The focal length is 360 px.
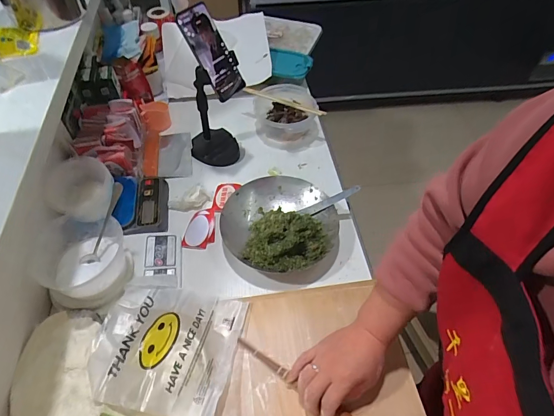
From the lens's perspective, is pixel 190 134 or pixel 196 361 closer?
pixel 196 361

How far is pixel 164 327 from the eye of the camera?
547 mm

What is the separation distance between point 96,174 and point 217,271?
0.298 metres

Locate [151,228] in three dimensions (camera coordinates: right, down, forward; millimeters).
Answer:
(-249, 40, 695)

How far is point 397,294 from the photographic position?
0.467m

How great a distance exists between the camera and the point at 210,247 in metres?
0.705

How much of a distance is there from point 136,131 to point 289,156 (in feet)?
1.176

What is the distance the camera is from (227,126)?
2.960 feet

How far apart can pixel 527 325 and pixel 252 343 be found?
0.399 m

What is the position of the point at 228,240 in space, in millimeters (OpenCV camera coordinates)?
(-91, 61, 660)

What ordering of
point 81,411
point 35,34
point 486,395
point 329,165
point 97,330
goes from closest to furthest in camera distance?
point 486,395 → point 81,411 → point 97,330 → point 35,34 → point 329,165

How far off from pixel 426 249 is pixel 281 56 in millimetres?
784

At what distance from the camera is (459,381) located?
31.0 centimetres

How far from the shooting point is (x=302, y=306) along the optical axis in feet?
1.956

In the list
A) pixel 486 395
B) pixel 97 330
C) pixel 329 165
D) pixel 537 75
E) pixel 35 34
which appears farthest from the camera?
pixel 537 75

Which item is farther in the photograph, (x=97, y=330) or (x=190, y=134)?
(x=190, y=134)

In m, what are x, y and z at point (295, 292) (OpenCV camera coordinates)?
(0.032, 0.146, 0.615)

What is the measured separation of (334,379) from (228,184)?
1.508 ft

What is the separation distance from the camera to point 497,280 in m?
0.264

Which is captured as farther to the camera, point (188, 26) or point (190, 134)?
point (190, 134)

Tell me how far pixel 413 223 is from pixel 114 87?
75.4 cm

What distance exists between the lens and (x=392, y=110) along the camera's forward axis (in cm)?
213.8

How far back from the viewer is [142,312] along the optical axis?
1.866 feet
